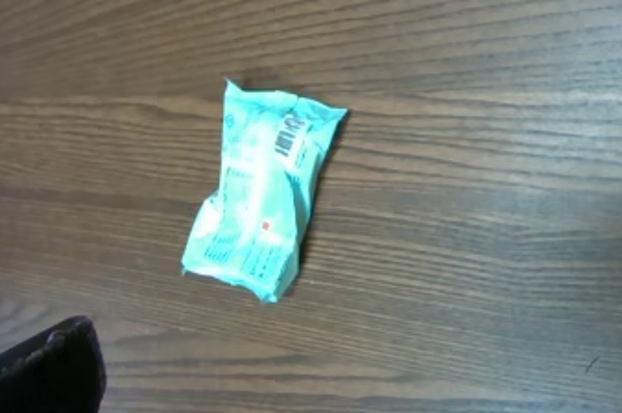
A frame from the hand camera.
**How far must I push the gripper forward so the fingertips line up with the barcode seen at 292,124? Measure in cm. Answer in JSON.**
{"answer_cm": 26}

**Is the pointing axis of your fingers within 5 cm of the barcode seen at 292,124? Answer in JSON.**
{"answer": false}

